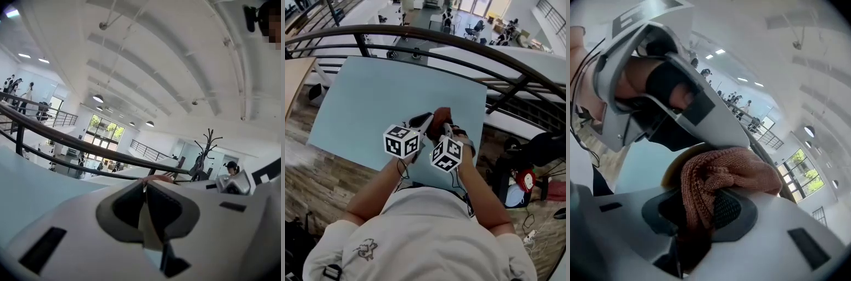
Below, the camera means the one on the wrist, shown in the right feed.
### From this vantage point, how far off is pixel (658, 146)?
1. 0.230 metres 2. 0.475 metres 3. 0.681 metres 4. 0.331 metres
2

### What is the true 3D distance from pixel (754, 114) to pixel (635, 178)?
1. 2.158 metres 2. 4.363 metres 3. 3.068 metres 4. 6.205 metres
4

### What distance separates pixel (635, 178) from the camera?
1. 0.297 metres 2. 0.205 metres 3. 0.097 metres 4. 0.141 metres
1

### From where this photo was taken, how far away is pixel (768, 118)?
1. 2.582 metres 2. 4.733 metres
2

